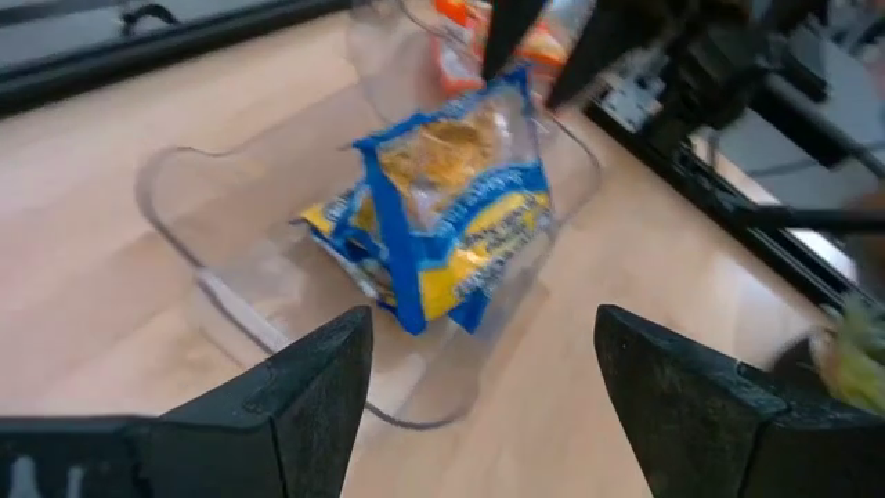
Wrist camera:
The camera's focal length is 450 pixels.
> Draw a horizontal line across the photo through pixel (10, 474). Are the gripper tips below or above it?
Above.
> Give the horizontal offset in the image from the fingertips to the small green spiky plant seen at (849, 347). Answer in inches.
13.3 in to the right.
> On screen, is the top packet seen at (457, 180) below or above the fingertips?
Above.
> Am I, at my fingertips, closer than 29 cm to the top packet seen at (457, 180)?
Yep.
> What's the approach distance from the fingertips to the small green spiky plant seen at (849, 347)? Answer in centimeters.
23.8 cm.
